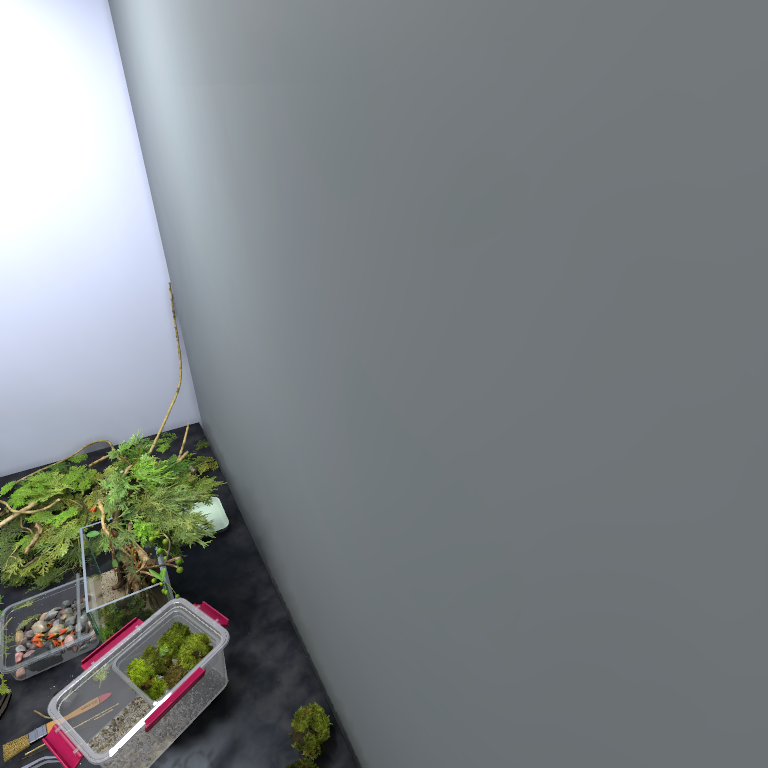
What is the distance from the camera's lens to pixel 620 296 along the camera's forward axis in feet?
0.754

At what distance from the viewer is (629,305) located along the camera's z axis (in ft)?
0.745

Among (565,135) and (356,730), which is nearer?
(565,135)

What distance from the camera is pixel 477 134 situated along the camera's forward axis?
11.13 inches

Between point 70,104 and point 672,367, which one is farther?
point 70,104

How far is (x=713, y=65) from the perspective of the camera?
0.175 meters

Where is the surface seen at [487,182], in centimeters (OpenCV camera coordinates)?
(5.6, -10.9, 28.5)

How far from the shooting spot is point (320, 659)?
42.54 inches

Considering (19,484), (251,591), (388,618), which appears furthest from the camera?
(19,484)

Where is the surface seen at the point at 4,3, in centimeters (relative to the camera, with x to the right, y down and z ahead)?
(-90.7, -91.0, 126.1)

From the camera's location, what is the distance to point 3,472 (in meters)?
1.719

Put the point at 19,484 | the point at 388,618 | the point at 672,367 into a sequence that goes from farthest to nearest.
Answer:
the point at 19,484, the point at 388,618, the point at 672,367

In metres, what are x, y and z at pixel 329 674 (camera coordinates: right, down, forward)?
(-0.107, 0.571, 1.036)

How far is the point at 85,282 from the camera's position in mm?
1599

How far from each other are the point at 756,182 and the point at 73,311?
1807 mm

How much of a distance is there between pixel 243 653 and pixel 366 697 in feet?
1.518

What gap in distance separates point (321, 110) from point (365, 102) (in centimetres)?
8.0

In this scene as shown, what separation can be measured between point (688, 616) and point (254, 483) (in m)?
1.113

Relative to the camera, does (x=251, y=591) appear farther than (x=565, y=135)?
Yes

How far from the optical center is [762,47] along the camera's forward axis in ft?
0.533

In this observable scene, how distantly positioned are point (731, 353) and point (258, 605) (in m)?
1.285

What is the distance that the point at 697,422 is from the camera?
21.3 centimetres

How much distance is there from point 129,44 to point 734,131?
1.451m
